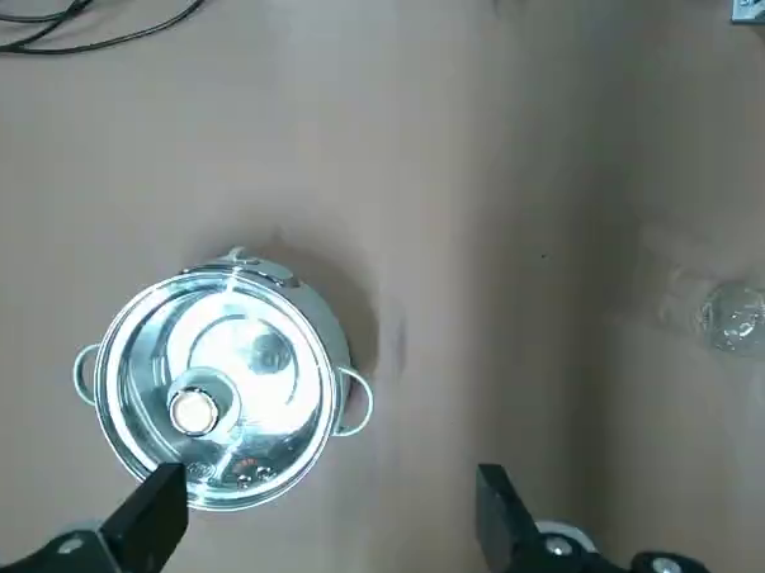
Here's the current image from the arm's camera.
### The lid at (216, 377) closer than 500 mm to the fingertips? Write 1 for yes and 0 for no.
1

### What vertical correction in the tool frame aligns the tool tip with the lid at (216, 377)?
50 mm down

